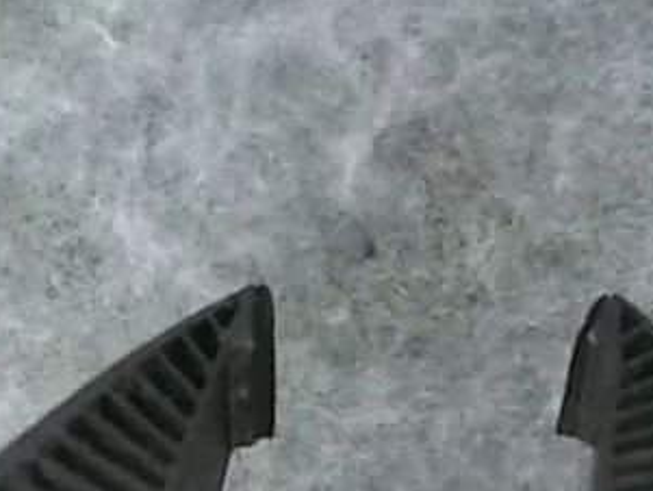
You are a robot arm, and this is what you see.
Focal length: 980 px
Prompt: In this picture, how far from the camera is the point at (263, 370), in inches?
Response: 4.9

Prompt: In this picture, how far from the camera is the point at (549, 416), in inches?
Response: 6.2

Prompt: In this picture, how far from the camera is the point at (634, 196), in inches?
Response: 6.1

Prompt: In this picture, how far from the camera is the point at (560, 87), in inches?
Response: 6.0

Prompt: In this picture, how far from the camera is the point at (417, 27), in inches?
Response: 5.9

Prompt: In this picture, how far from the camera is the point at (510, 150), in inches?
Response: 6.0

